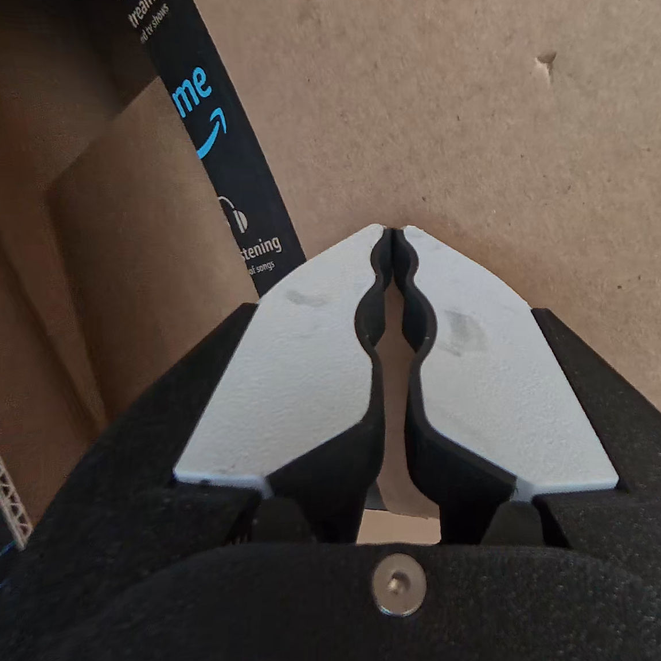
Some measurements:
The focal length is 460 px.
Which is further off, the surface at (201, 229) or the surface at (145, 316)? That's the surface at (145, 316).
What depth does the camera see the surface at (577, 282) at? Depth: 0.106 m.
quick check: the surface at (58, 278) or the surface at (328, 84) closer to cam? The surface at (328, 84) is closer.
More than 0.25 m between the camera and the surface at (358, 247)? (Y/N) N
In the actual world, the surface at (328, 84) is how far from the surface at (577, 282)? About 0.090 m apart.
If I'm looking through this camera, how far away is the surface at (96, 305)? The depth is 0.277 m.
